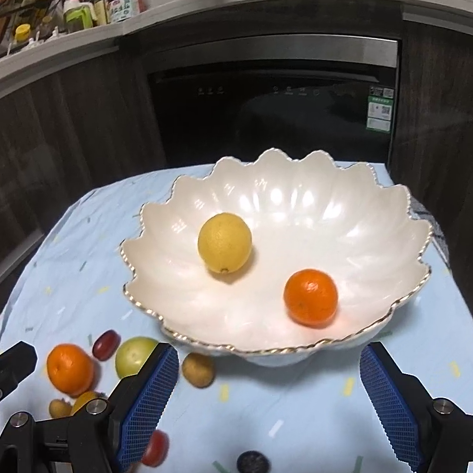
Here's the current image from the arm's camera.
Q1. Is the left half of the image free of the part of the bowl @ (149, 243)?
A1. No.

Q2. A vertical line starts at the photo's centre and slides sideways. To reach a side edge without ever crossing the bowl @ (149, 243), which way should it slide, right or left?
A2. Right.

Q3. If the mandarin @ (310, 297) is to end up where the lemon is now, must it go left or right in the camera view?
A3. Left.

